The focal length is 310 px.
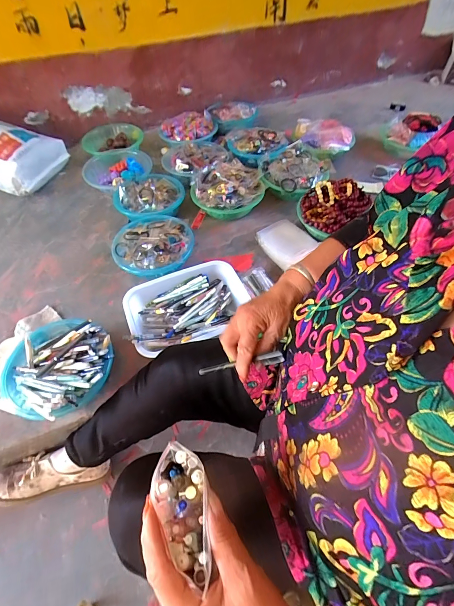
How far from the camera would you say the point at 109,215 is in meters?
1.11

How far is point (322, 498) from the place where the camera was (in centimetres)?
24.0

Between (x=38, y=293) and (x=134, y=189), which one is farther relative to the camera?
(x=134, y=189)

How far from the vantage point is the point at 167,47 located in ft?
3.87

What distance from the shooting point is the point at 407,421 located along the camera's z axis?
7.72 inches

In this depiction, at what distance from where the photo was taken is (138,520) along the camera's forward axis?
39.0 cm

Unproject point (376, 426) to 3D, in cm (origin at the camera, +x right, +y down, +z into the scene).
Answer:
(10.4, 8.6, 21.6)

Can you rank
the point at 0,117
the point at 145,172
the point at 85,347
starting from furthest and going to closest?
the point at 0,117
the point at 145,172
the point at 85,347

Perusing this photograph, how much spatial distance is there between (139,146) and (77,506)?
1244 mm

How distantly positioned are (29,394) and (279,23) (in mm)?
1673

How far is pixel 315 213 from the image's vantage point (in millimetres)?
941

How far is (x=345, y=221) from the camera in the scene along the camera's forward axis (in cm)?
89.0

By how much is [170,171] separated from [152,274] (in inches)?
20.35

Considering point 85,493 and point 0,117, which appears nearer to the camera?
point 85,493

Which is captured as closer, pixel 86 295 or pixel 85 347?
pixel 85 347

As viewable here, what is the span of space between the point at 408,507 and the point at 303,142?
1.24 meters

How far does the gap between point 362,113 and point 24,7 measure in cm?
149.2

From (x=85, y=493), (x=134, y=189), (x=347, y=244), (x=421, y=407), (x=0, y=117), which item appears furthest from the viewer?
(x=0, y=117)

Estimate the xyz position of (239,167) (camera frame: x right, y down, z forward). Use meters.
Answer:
(0.043, -0.458, 1.047)

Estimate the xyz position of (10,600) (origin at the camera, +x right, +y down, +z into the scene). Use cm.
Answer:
(-44.4, 61.1, 63.5)

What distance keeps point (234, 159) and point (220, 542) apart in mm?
1075

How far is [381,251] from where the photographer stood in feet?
0.89

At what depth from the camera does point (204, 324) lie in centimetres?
73.1
